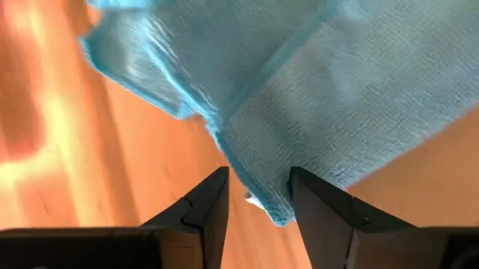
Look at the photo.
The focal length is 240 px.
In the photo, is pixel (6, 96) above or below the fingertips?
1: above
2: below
1
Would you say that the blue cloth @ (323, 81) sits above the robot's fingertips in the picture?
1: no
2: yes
2
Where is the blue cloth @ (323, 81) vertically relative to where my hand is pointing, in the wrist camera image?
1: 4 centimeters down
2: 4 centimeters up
2
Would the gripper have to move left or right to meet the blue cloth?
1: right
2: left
1
